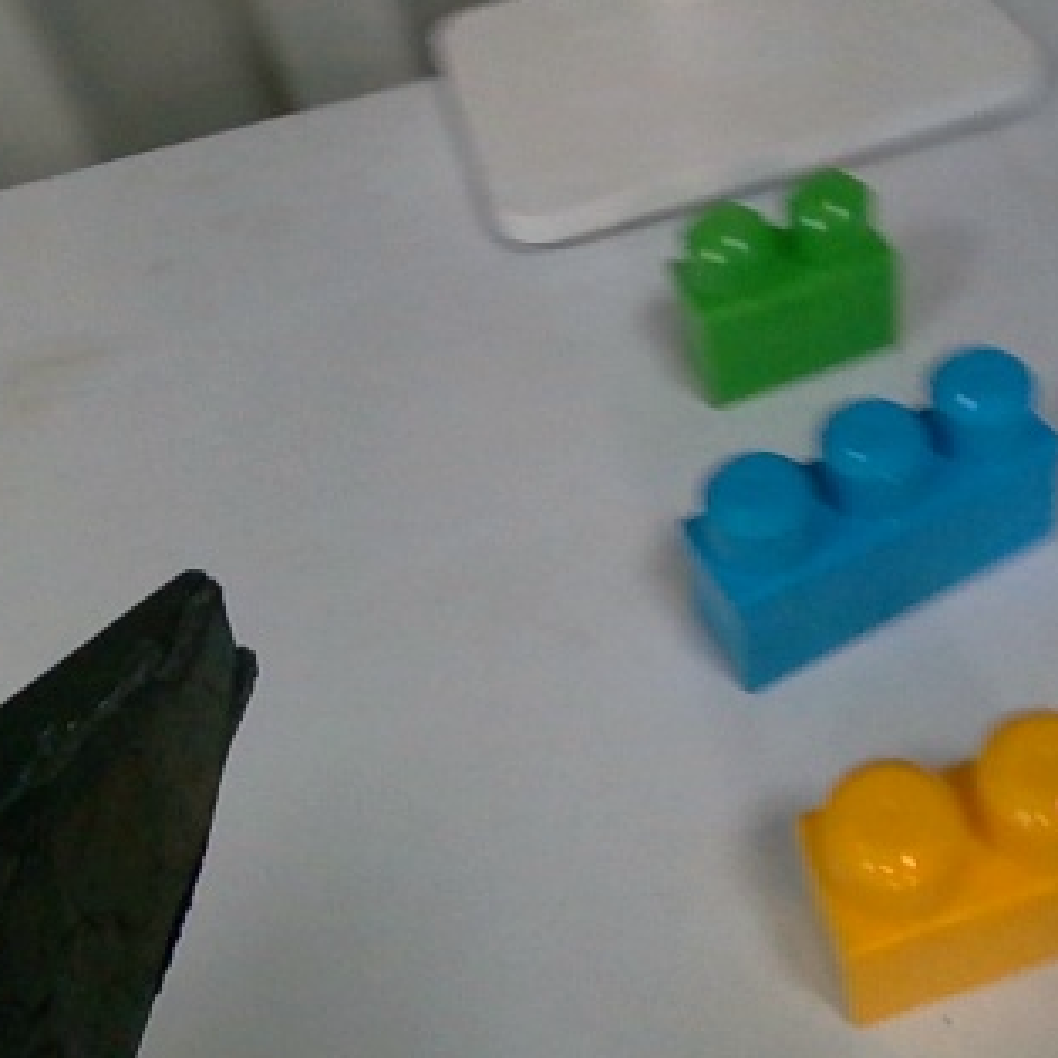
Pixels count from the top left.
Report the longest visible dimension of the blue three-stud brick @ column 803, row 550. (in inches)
About 3.8 inches, I think.
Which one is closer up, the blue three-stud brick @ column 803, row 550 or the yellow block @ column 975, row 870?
The yellow block is closer to the camera.
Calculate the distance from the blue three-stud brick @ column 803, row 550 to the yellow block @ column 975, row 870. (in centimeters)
Straight line: 8.4 centimeters.
